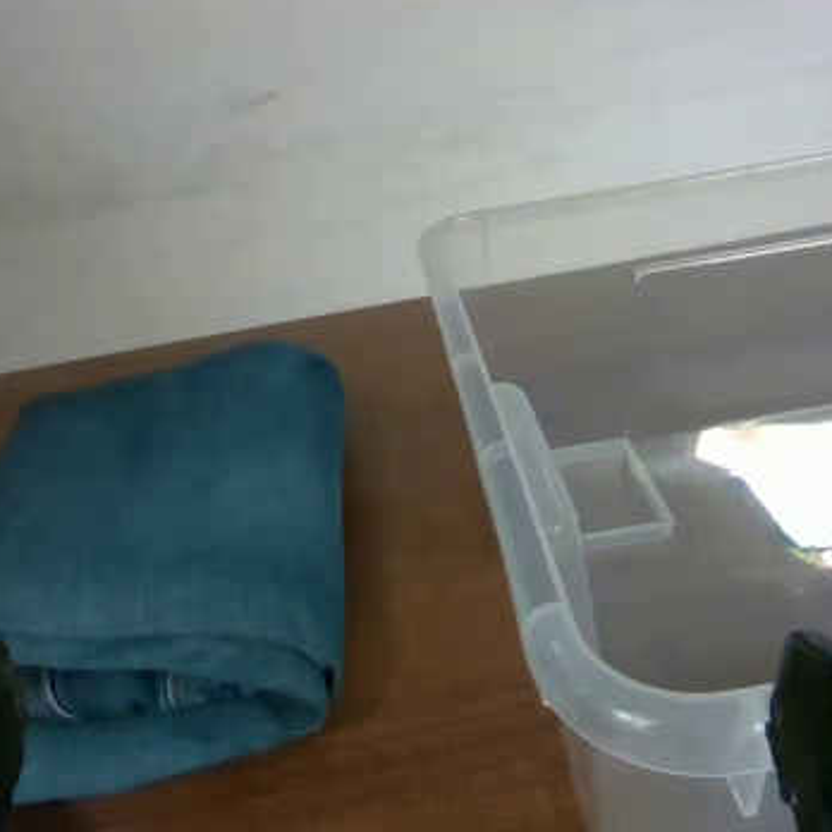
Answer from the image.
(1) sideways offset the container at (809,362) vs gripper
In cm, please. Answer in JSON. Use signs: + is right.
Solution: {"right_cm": 21}
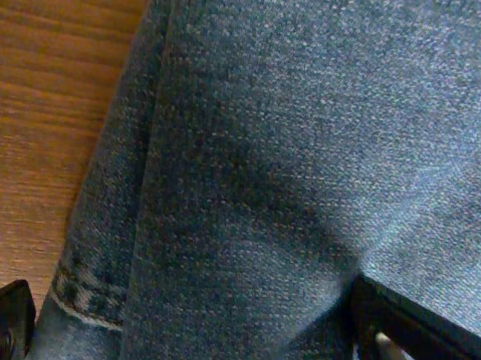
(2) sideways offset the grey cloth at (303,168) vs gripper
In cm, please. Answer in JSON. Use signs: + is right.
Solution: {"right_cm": 3}
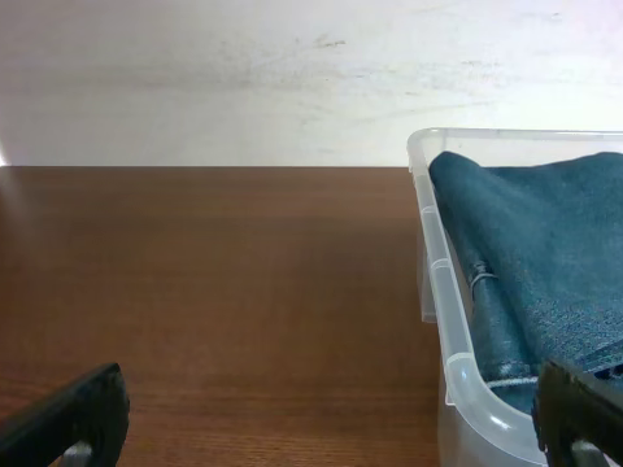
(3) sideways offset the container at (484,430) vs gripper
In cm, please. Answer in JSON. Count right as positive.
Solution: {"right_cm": 5}
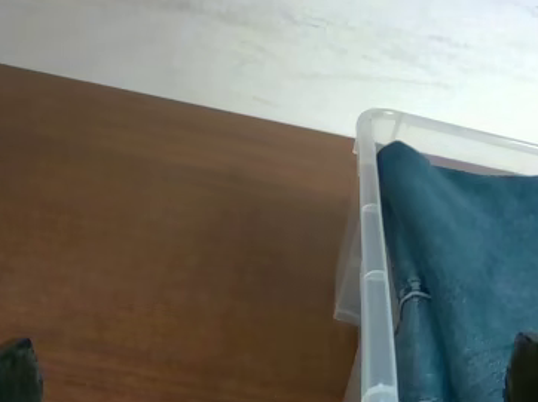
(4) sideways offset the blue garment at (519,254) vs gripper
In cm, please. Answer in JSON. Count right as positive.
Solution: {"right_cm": 14}
